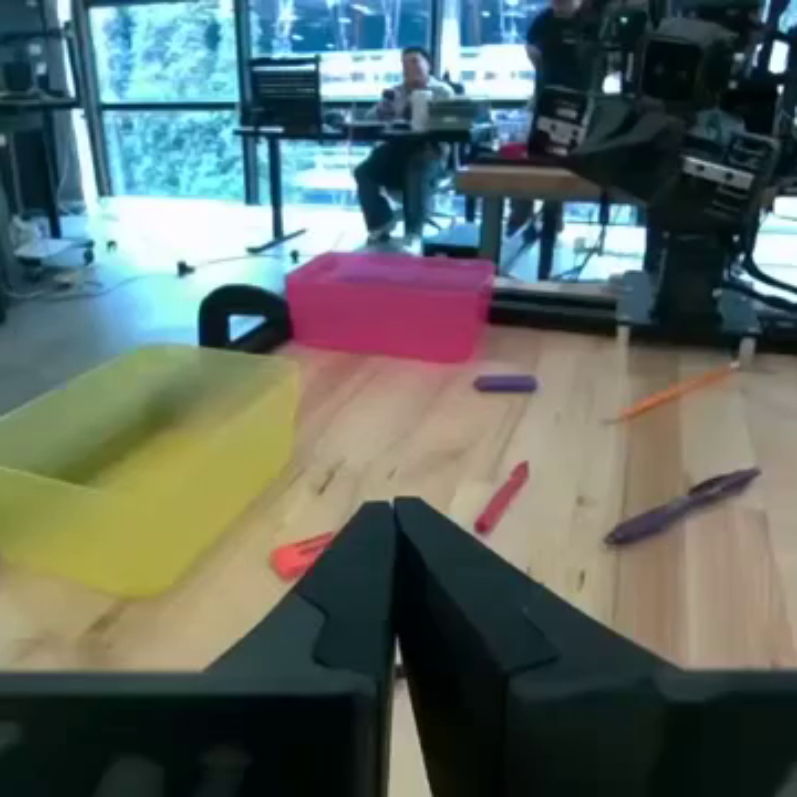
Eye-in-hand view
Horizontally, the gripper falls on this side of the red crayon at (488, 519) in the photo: left
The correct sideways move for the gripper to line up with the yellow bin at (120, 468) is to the left.
